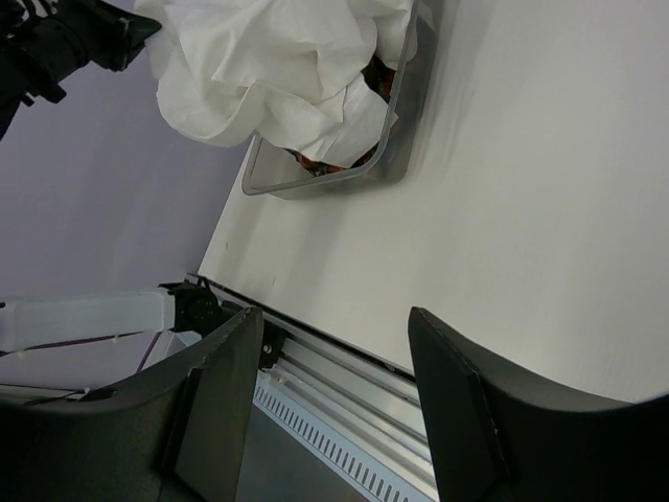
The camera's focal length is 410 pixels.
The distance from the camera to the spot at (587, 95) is four hundred fifteen millimetres.
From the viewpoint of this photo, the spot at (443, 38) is five hundred ninety-seven millimetres away.
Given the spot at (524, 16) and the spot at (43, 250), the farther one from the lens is the spot at (43, 250).
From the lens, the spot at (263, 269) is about seven hundred fourteen millimetres away.
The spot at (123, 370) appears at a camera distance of eight hundred fifty-eight millimetres.
